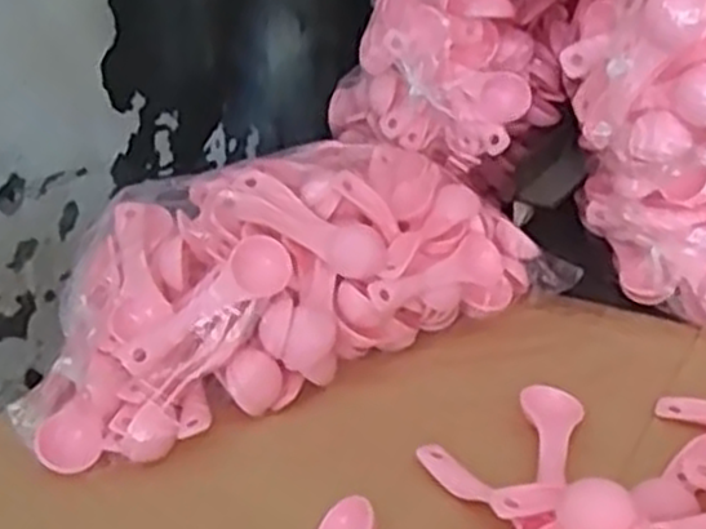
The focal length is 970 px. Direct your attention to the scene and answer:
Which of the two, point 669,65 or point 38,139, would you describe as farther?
point 38,139

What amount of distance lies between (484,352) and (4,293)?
736 mm

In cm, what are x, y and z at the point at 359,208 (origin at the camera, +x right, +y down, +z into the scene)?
(0.4, -3.6, 63.0)

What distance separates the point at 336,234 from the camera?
60.8 centimetres

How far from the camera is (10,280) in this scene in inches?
46.10

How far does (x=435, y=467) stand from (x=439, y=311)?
139mm

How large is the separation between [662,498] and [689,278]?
7.79 inches

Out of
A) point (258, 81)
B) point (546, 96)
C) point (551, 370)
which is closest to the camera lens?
point (551, 370)

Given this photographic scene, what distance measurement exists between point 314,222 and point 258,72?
0.940 metres

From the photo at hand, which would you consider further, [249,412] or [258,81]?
[258,81]

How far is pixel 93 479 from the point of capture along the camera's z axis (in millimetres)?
533

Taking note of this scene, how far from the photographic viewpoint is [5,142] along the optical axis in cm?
113.7

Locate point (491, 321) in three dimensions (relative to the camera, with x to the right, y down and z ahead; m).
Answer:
(0.094, 0.039, 0.660)

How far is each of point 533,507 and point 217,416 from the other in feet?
0.632

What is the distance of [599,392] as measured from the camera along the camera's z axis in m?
0.589

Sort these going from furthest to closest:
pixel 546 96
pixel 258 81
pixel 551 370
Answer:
pixel 258 81
pixel 546 96
pixel 551 370

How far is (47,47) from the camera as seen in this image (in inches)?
45.72

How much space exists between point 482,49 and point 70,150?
68.7 centimetres

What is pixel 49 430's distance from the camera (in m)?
0.546

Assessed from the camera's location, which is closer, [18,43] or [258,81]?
[18,43]

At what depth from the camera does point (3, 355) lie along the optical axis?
117.2 centimetres

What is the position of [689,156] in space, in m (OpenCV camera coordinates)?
(0.201, -0.064, 0.580)

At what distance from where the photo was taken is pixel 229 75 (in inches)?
56.83
